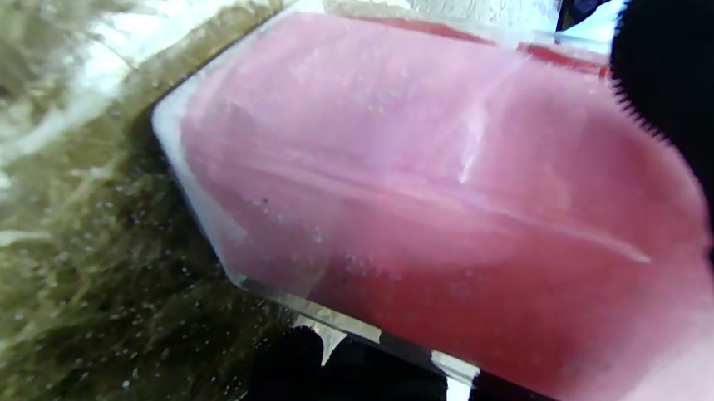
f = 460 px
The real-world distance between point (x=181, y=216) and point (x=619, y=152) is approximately 9.1 centimeters.
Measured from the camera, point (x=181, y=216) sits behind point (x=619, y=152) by 3.8 centimeters.
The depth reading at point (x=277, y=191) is 8.3 centimeters.
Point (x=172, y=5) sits 8.9 centimeters from the camera.
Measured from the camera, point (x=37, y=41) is 7.2 centimeters away.
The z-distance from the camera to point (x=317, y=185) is 7.9 centimeters.
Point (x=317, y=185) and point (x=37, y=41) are 4.6 centimeters apart.
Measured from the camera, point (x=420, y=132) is 7.9 centimeters away.
